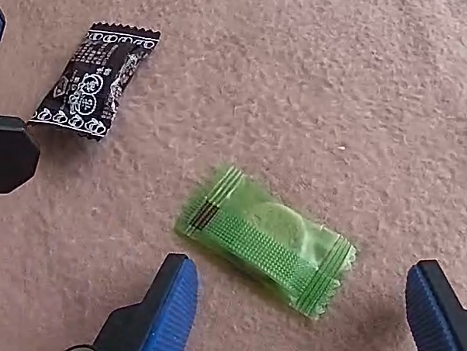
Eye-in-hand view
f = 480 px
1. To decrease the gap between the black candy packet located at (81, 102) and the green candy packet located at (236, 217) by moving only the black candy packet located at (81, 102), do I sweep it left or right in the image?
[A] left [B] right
[B] right
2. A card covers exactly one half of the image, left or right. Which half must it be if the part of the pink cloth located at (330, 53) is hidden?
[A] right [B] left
[A] right
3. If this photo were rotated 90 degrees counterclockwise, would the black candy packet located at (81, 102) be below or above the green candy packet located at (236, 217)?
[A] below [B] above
[A] below
